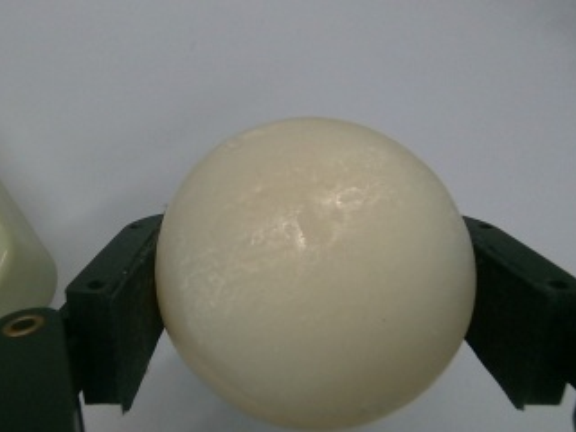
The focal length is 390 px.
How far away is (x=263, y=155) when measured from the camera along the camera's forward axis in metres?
0.08

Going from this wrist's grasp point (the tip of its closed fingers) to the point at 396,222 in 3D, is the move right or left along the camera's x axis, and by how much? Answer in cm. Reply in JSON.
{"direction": "right", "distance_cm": 1.7}

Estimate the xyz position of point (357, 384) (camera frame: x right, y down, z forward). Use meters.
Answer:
(0.011, 0.028, 0.066)

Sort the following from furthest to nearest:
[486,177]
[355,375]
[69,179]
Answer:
[486,177]
[69,179]
[355,375]

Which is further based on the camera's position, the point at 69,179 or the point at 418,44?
the point at 418,44

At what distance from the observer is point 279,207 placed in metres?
0.07

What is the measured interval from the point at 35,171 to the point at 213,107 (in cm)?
9.3

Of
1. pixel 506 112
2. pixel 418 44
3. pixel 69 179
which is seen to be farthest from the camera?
pixel 418 44

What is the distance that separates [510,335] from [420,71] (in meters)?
0.19

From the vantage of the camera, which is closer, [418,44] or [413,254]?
[413,254]

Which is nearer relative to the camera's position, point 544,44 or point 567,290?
point 567,290

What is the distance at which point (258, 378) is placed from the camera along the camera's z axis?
0.213 feet

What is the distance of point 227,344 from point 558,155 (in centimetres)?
21.9

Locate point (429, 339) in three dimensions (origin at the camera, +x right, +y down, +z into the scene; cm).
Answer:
(2.5, 2.2, 7.0)

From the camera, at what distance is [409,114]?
217 mm

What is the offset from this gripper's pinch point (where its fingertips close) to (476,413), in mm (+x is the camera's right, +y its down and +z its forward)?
(67, 67, 37)

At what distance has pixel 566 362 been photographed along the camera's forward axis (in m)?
0.07

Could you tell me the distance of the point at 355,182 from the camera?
7.3 centimetres

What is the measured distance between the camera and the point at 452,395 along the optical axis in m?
0.15

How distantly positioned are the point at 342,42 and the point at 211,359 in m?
0.22

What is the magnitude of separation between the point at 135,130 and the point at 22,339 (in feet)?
0.51

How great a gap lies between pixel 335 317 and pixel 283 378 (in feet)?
0.04

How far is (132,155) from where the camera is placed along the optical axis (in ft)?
0.61

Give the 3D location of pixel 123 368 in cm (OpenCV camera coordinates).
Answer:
(-2.9, 2.7, 6.7)

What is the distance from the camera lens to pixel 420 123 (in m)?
0.21

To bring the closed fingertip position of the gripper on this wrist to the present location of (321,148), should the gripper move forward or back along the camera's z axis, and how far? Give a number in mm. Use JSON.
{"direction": "back", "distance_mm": 37}

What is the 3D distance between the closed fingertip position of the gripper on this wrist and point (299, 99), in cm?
12.3
